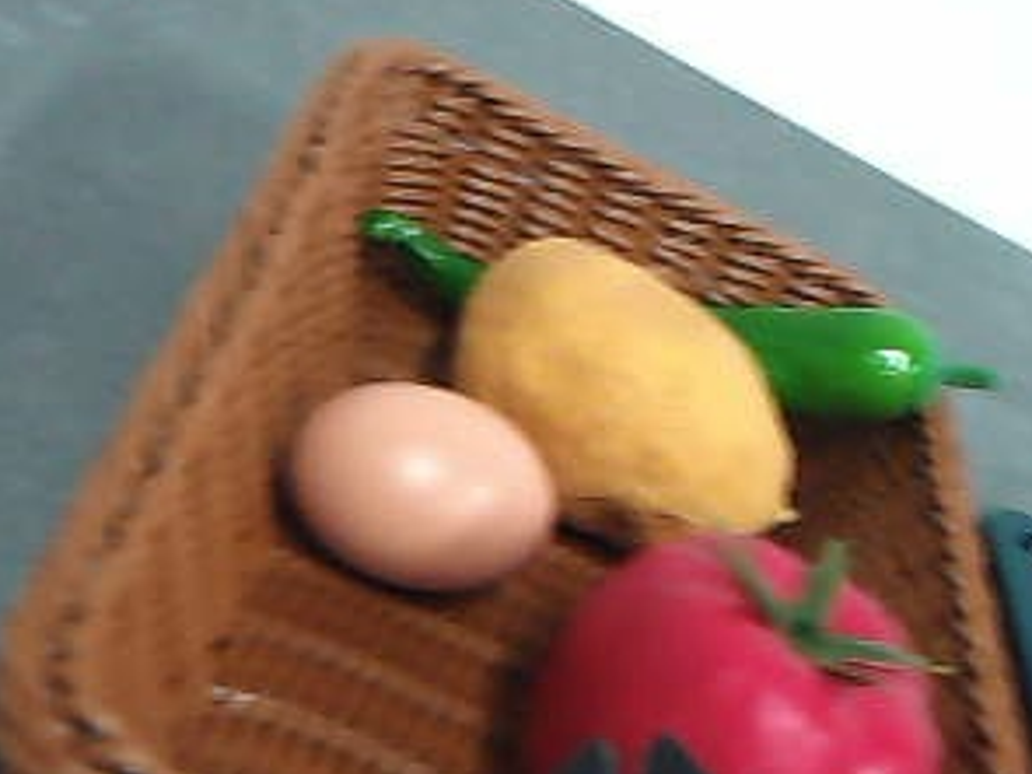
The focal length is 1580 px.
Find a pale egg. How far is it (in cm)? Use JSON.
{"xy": [425, 488], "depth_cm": 33.1}
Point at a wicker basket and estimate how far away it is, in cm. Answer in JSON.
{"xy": [155, 772], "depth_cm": 21.8}
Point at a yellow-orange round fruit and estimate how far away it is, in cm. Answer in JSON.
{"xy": [624, 387], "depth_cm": 36.8}
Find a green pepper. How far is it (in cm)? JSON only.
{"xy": [834, 358], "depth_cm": 43.2}
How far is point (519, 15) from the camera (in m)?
0.687
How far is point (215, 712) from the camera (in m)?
0.302
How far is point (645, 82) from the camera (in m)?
0.710
